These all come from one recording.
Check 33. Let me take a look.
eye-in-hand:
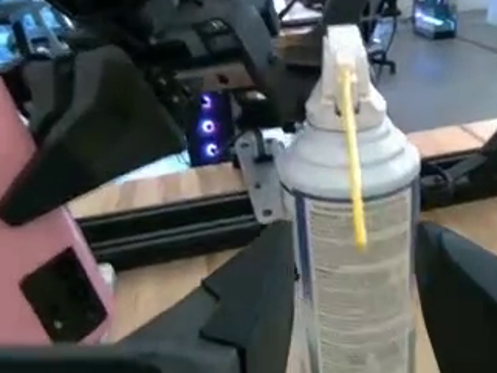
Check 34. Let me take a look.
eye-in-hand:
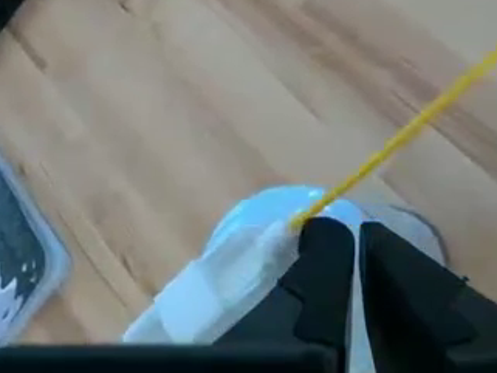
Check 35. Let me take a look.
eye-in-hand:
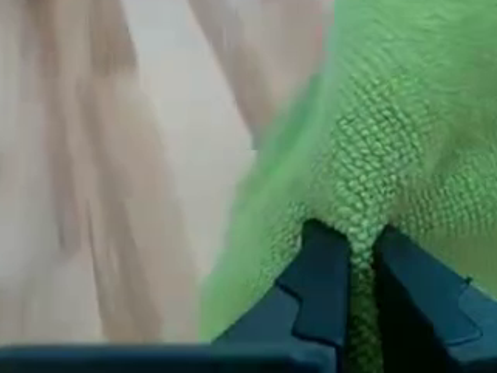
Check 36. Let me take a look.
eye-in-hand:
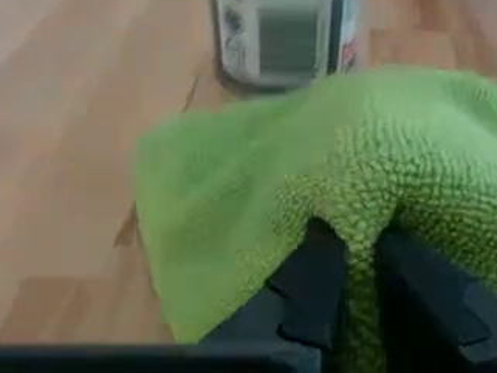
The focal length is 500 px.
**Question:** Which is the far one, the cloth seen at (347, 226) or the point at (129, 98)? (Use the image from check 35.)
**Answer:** the point at (129, 98)

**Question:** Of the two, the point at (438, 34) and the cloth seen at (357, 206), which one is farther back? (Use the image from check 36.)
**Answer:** the point at (438, 34)

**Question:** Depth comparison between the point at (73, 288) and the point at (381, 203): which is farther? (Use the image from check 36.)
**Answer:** the point at (73, 288)

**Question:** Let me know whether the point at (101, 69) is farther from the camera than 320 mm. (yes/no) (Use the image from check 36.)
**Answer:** no

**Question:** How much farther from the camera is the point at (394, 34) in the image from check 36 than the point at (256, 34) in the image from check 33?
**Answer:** 47 mm

